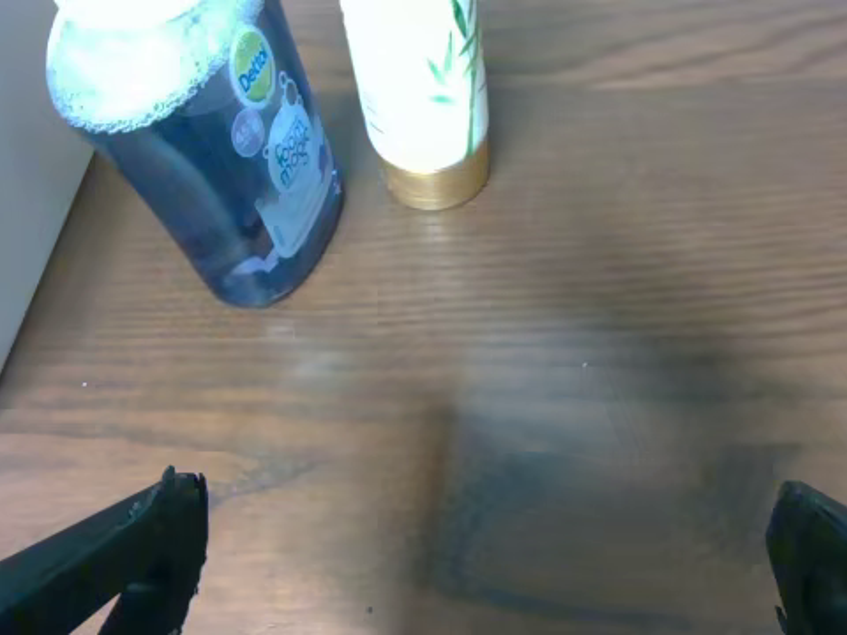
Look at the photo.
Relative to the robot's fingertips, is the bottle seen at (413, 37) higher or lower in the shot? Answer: Higher
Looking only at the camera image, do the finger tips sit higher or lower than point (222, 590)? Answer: Higher
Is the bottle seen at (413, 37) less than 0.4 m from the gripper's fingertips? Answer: Yes
